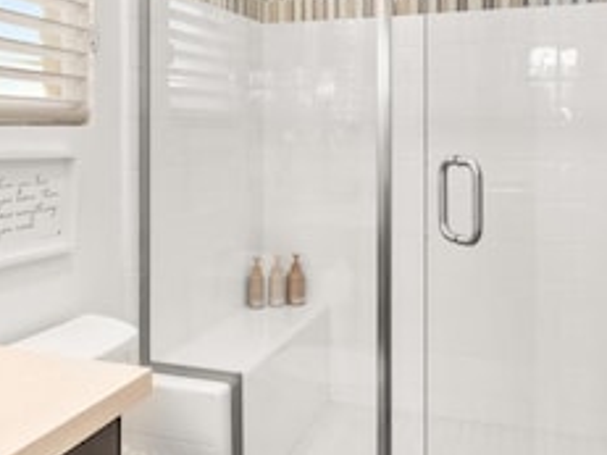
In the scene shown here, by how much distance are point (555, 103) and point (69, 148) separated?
3.99ft

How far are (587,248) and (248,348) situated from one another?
3.48 ft

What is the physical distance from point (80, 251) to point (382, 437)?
1.08 m

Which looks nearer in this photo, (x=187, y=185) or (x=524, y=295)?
(x=524, y=295)

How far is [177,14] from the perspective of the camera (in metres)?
2.21

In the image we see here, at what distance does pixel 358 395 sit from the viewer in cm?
248

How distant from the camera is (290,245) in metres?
2.65

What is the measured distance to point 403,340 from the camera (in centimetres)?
241

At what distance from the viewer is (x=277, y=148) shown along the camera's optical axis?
101 inches

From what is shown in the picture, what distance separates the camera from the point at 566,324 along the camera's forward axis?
1.84 meters

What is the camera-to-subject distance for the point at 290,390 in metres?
2.40

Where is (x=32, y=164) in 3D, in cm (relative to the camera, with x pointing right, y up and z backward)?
(-64, 15, -166)

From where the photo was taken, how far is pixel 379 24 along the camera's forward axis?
231cm

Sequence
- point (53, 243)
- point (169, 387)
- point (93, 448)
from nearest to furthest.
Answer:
point (93, 448)
point (53, 243)
point (169, 387)

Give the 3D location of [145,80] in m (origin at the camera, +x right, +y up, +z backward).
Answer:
(-0.48, 0.45, -2.11)

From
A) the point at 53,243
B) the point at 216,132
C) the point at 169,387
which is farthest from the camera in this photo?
the point at 216,132

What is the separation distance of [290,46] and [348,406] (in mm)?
1243

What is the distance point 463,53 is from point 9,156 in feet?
3.75

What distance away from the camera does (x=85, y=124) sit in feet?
5.98

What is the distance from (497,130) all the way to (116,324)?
41.3 inches

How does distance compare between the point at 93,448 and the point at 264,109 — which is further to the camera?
the point at 264,109

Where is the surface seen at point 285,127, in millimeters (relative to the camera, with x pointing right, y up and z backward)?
(-71, 369, -2561)

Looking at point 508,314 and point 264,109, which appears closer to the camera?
point 508,314
